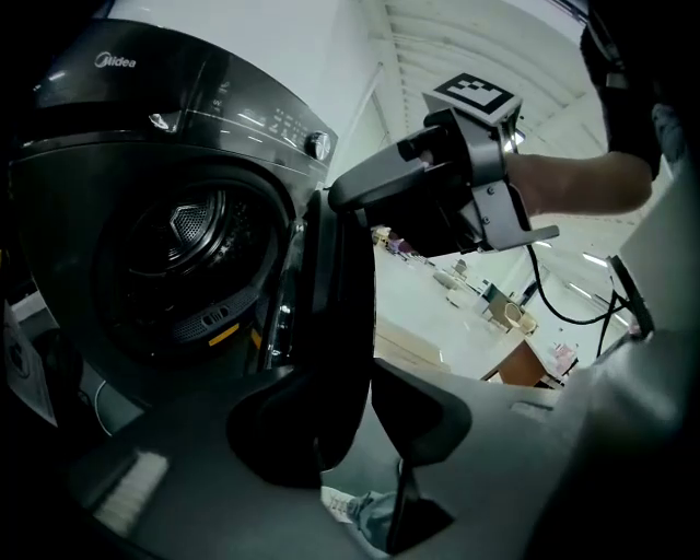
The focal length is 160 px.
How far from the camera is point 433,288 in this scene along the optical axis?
334.0cm

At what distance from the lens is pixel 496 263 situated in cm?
406.2

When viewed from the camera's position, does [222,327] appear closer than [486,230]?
No

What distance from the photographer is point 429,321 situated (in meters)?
2.18

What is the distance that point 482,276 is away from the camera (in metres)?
4.34

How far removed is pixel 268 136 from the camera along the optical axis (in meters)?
0.20

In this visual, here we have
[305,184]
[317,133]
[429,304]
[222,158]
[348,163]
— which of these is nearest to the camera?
[222,158]

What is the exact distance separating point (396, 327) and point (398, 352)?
1.033 feet

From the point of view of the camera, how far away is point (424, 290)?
3.01 m

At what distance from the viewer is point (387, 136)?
280.9 cm

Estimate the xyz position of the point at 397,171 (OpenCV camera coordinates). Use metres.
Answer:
(0.033, -0.074, 0.098)

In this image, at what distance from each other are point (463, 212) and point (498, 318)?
207.25 inches

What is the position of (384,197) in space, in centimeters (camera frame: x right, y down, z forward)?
(2.7, -6.3, 11.7)

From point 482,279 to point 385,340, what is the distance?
5.04 meters

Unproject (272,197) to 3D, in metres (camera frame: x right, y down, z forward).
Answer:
(-0.152, -0.164, 0.294)

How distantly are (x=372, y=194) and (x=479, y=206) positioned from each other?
7.9 cm

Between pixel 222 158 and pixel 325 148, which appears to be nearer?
pixel 222 158

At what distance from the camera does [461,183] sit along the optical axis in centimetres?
9.9

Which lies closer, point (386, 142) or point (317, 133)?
point (317, 133)

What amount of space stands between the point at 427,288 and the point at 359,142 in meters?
2.90

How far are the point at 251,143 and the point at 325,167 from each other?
241mm

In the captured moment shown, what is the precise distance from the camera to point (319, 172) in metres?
0.38

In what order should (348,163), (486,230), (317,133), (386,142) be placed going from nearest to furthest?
(486,230)
(317,133)
(348,163)
(386,142)
